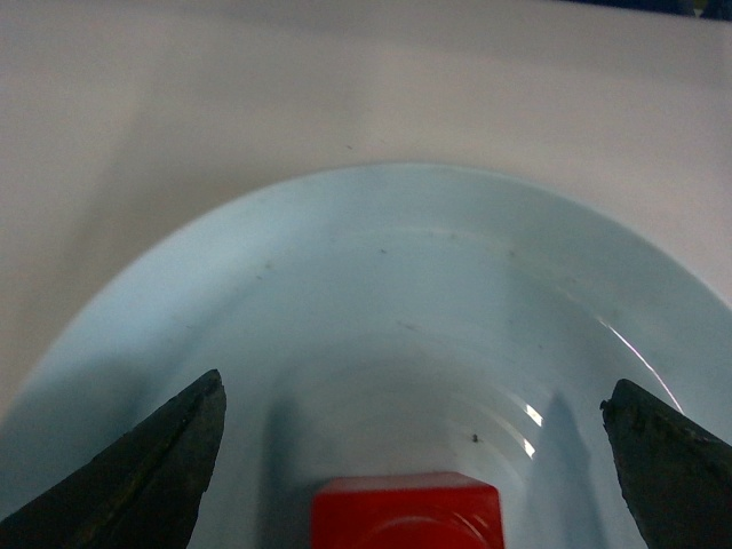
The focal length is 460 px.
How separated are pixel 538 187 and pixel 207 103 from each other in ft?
0.359

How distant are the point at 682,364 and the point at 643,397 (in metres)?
0.037

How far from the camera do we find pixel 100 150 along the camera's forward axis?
144 millimetres

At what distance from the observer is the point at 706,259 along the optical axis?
131mm

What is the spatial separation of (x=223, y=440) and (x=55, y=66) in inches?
5.66

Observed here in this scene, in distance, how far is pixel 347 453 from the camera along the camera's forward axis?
11.1 centimetres

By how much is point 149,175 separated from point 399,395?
101mm

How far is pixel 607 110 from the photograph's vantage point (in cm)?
15.4

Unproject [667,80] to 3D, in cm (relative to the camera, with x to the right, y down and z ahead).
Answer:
(10.3, -7.2, 16.0)

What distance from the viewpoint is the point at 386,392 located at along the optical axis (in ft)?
0.381

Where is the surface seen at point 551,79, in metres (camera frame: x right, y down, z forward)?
(0.061, -0.071, 0.158)

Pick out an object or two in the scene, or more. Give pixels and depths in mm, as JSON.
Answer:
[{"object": "red block", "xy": [408, 512], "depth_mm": 84}]

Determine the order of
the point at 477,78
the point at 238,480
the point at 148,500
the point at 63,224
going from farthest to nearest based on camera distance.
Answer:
the point at 477,78, the point at 63,224, the point at 238,480, the point at 148,500

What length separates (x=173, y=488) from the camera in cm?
7.8

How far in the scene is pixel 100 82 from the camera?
154 millimetres

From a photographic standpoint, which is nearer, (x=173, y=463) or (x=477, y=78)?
(x=173, y=463)

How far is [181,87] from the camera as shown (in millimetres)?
154
